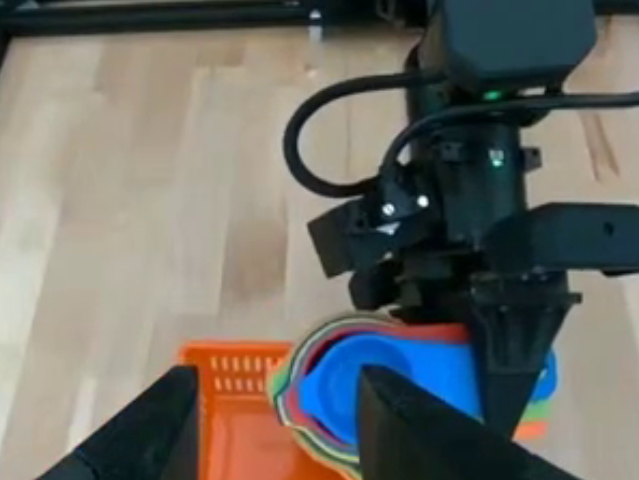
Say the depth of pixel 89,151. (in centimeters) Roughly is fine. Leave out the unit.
60
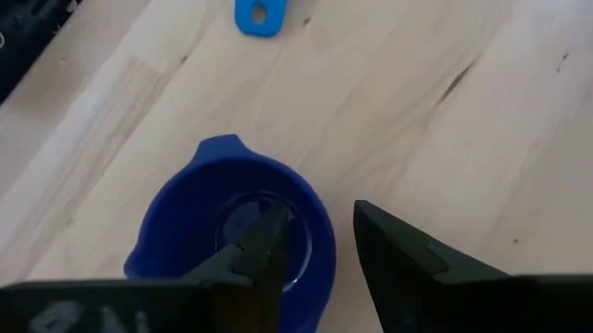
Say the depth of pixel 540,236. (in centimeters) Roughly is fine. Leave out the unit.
14
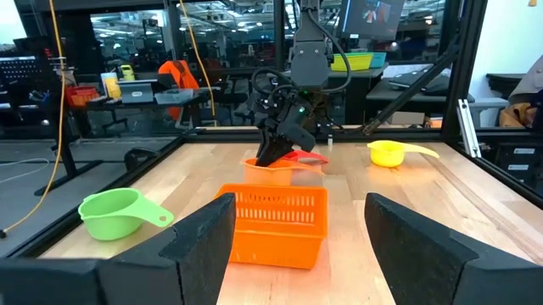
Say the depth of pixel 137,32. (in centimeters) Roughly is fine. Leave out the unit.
339
